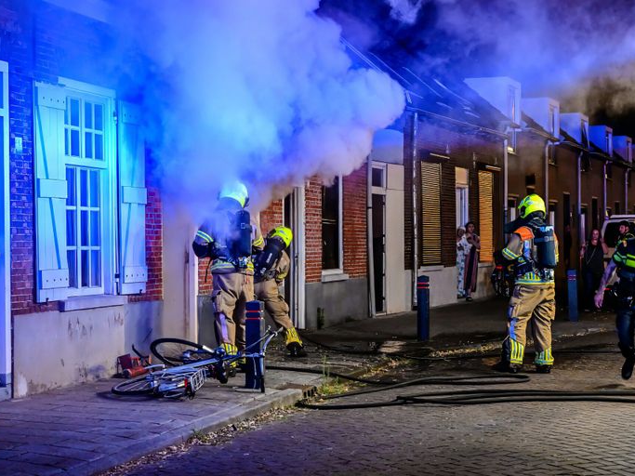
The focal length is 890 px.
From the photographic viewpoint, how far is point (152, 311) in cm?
1032

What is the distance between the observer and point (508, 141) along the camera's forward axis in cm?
2378

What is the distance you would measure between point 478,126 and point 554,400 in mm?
12692

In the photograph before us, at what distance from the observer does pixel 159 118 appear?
1010cm

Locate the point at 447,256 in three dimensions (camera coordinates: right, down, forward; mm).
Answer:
(2875, 400, 19550)

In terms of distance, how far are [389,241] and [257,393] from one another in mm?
8859

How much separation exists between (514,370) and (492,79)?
53.0ft

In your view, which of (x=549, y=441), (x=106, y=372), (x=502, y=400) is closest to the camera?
(x=549, y=441)

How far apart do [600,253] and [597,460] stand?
37.8 ft

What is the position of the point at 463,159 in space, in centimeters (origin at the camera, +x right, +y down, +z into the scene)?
(339, -182, 2053)

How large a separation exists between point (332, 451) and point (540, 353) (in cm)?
419

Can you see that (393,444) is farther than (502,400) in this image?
No

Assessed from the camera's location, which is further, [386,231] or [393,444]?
[386,231]

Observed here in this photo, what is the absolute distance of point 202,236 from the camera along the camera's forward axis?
30.0 feet

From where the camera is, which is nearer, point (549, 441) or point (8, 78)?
point (549, 441)

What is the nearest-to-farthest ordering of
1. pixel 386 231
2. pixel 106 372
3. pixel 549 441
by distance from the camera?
1. pixel 549 441
2. pixel 106 372
3. pixel 386 231

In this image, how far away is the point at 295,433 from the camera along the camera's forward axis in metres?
7.11

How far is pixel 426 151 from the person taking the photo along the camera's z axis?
1837 cm

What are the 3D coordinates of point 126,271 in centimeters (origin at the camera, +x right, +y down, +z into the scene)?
(-210, 36, 981)

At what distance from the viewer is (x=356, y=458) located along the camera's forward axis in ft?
20.2

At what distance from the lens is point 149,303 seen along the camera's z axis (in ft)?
33.6

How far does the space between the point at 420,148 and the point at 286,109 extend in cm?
835

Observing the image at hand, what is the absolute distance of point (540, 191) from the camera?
1036 inches
